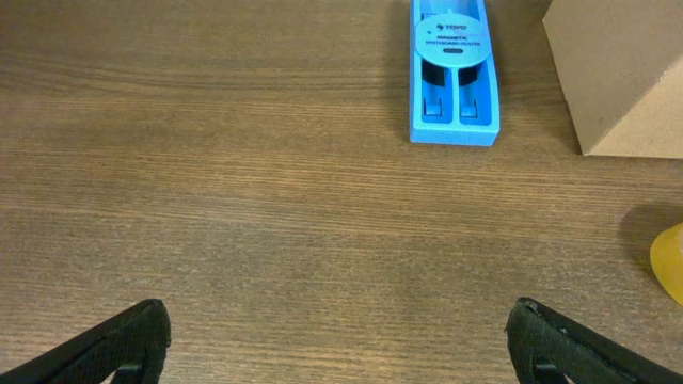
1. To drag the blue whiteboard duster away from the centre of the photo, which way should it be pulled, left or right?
Right
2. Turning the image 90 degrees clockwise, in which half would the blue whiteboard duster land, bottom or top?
Bottom
